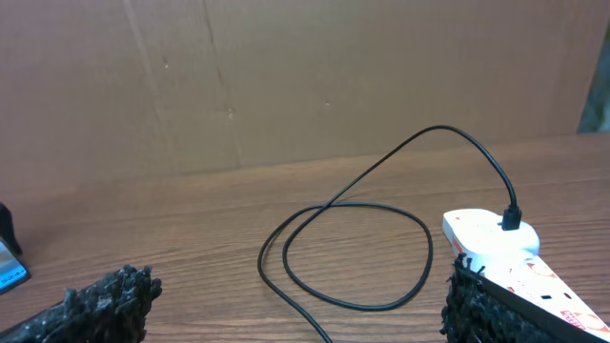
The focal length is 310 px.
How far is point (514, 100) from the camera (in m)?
0.563
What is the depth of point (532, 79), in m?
0.546
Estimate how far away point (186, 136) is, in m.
0.631
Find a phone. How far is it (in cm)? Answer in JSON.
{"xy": [15, 274], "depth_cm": 40.9}
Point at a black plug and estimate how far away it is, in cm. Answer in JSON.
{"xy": [511, 219], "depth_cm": 28.1}
